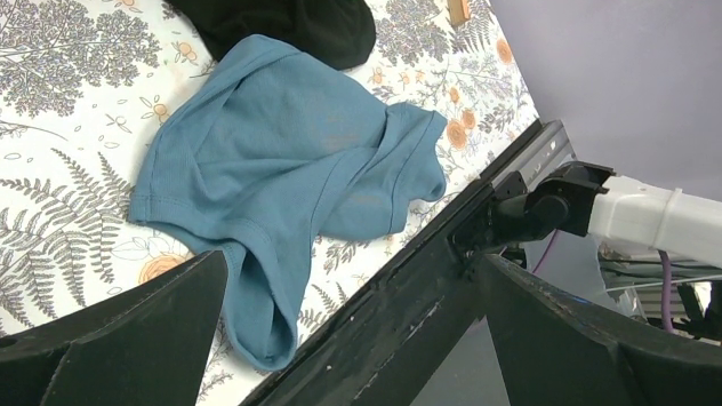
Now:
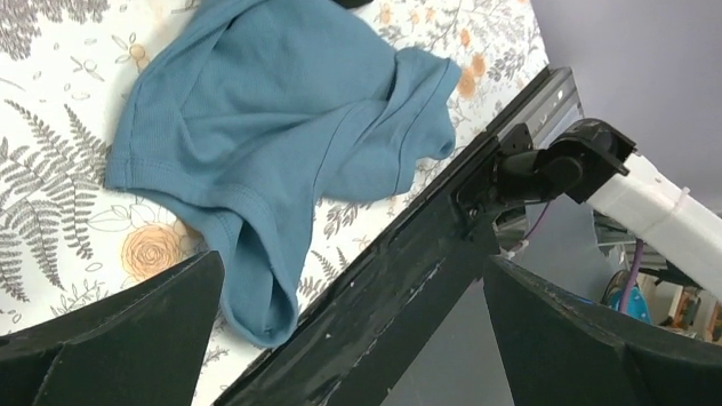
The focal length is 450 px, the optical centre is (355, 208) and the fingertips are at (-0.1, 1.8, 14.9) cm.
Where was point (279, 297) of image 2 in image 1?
[280, 324]
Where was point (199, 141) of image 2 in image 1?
[209, 182]
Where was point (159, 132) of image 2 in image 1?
[175, 174]
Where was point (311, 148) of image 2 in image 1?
[308, 188]
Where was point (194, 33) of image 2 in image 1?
[208, 92]
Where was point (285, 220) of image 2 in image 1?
[285, 251]
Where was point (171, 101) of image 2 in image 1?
[187, 148]
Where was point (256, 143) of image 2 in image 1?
[260, 185]
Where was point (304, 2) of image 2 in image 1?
[302, 66]
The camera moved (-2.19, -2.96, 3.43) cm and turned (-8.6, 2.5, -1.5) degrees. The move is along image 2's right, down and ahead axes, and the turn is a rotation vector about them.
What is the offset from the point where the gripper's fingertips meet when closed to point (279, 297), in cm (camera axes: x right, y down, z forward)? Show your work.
Match in image 1: (280, 324)
Lens distortion: small
With the camera's turn undone = (280, 324) rotated by (8.6, -2.5, 1.5) degrees = (260, 253)
Parallax in y = 253 - 297 = -44 px
Pixels from centre = 253 - 208 = 45 px
Depth = (focal length * move down - pixels from centre * move ahead) / parallax = (450 * (-2.96) - 45 * 3.43) / (-44) = (-1332 - 154.35) / (-44) = -1486.35 / (-44) = 33.8 cm
Right of the camera = (x - centre x) * depth / focal length = (279 - 355) * 33.8 / 450 = -5.7 cm
Down from the camera = (y - centre y) * depth / focal length = (297 - 208) * 33.8 / 450 = 6.7 cm
Offset = (right, down, depth) - fingertips = (-5.7, 6.7, 33.8) - (-0.1, 1.8, 14.9) = (-5.6, 4.9, 18.9) cm
If I closed now, would that point be between the fingertips? no
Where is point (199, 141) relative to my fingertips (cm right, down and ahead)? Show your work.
Match in image 1: (209, 182)
Lens distortion: small
With the camera's turn undone = (209, 182) rotated by (8.6, -2.5, 1.5) degrees = (185, 108)
Parallax in y = 108 - 141 = -33 px
Pixels from centre = 108 - 208 = -100 px
Depth = (focal length * move down - pixels from centre * move ahead) / parallax = (450 * (-2.96) - (-100) * 3.43) / (-33) = (-1332 - (-343)) / (-33) = -989 / (-33) = 30.0 cm
Right of the camera = (x - centre x) * depth / focal length = (199 - 355) * 30.0 / 450 = -10.4 cm
Down from the camera = (y - centre y) * depth / focal length = (141 - 208) * 30.0 / 450 = -4.5 cm
Offset = (right, down, depth) - fingertips = (-10.4, -4.5, 30.0) - (-0.1, 1.8, 14.9) = (-10.3, -6.3, 15.1) cm
If I closed now, would that point be between the fingertips? no
